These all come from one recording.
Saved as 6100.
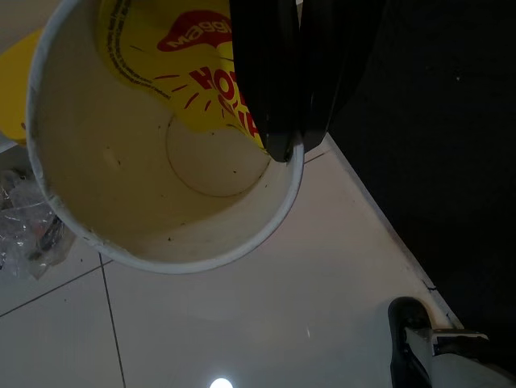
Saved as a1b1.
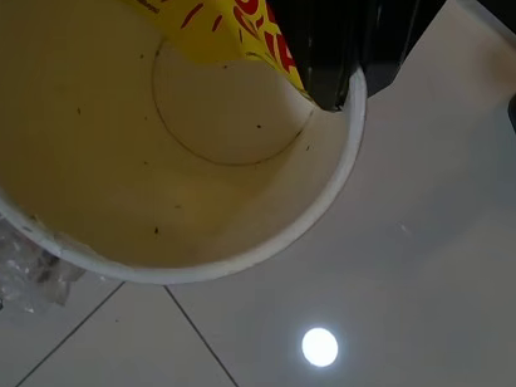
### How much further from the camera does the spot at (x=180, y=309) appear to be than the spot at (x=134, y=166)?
45.9 cm

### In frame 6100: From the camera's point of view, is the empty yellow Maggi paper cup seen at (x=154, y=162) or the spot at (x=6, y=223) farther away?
The spot at (x=6, y=223)

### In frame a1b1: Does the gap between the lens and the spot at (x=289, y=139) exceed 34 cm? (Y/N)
N

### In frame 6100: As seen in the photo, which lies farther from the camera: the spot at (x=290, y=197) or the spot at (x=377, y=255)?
The spot at (x=377, y=255)

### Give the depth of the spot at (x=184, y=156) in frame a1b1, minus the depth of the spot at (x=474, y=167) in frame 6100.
-40.6 cm

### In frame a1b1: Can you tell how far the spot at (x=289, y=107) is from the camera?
16.7 cm

